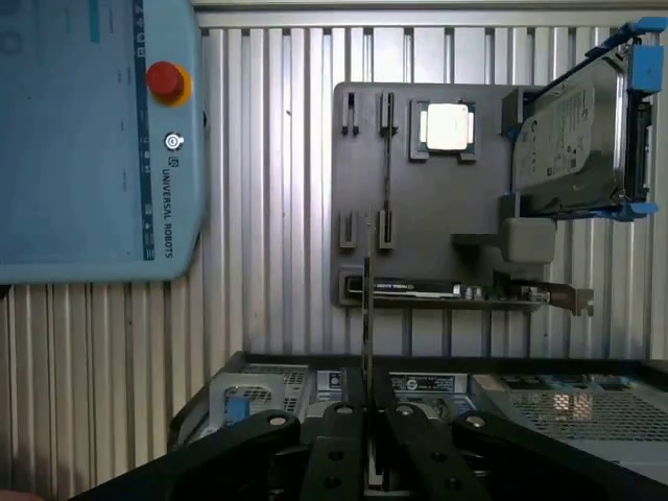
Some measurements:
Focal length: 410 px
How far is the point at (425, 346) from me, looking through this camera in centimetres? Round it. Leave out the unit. 41
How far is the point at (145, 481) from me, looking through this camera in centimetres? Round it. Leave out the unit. 8
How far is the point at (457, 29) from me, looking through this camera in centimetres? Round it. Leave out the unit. 40
